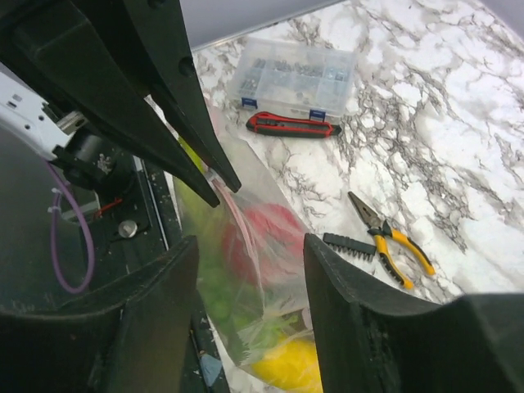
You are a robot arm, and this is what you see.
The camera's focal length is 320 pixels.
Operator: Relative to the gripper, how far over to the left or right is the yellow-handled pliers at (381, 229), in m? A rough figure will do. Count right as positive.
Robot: +0.18
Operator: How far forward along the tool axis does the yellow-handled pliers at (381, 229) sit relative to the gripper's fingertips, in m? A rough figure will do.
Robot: 0.19
